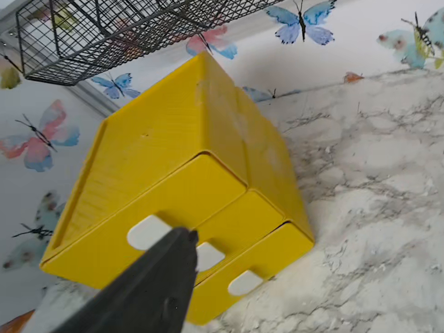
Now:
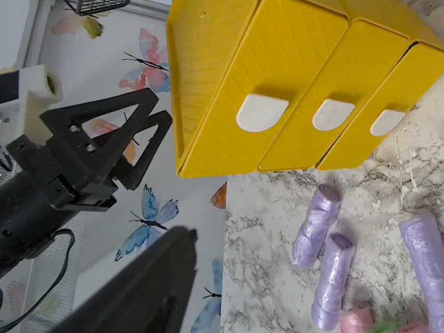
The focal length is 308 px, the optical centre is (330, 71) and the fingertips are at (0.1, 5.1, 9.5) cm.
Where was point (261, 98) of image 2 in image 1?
[158, 220]
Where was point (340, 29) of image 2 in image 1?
[238, 192]
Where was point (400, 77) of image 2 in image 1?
[268, 246]
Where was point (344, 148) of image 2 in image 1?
[200, 296]
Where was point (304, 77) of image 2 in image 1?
[197, 217]
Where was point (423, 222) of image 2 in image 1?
out of view
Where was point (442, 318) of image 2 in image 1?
out of view
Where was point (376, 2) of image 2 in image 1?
[273, 180]
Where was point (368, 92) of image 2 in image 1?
[239, 249]
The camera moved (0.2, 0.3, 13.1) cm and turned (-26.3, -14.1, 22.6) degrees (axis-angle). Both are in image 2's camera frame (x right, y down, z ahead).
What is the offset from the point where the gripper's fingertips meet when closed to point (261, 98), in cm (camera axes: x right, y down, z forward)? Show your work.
Match in image 1: (158, 220)
Lens distortion: small, but non-square pixels can throw off triangulation
Depth ~ 23.5 cm
Right of the camera ~ -5.2 cm
Down from the camera ~ 1.9 cm
From the fingertips = (right, down, depth) - fingertips = (-5.2, 1.9, 23.5) - (0.1, 5.1, 9.5) = (-5.3, -3.2, 14.0) cm
Between the fingers? no
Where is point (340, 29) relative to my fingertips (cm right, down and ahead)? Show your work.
Match in image 1: (238, 192)
Lens distortion: small, but non-square pixels can throw off triangulation
Depth ~ 22.8 cm
Right of the camera ~ 0.8 cm
Down from the camera ~ -2.9 cm
From the fingertips = (right, down, depth) - fingertips = (0.8, -2.9, 22.8) - (0.1, 5.1, 9.5) = (0.7, -8.0, 13.3) cm
Between the fingers? no
